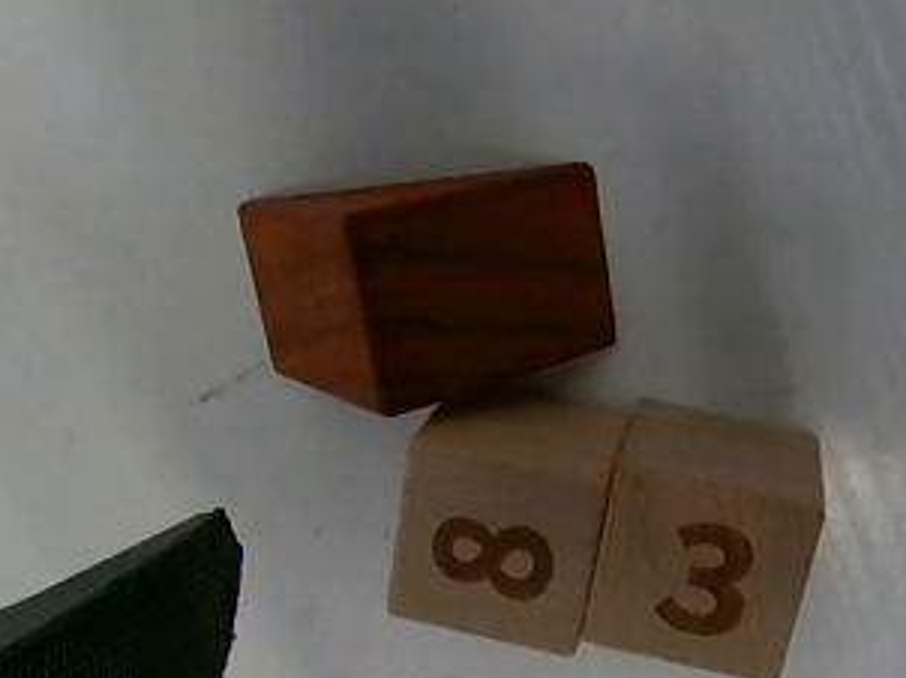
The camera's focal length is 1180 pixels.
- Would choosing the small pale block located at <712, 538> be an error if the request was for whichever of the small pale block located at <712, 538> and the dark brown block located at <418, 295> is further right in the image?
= no
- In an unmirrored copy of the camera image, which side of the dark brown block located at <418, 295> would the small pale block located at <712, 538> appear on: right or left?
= right
